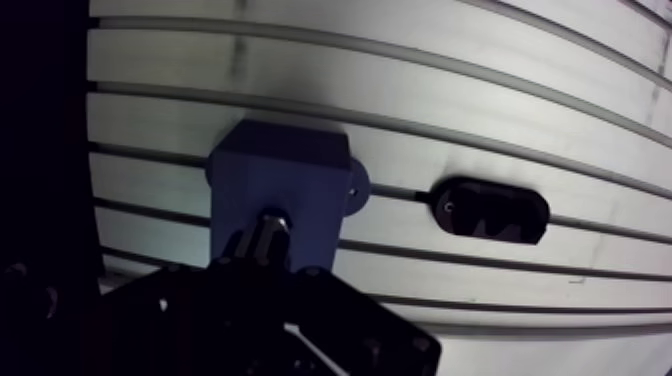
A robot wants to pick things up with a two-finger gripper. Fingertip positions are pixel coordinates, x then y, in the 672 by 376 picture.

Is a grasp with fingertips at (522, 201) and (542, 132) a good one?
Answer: No

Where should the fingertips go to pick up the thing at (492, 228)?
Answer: [[485, 242], [501, 179]]

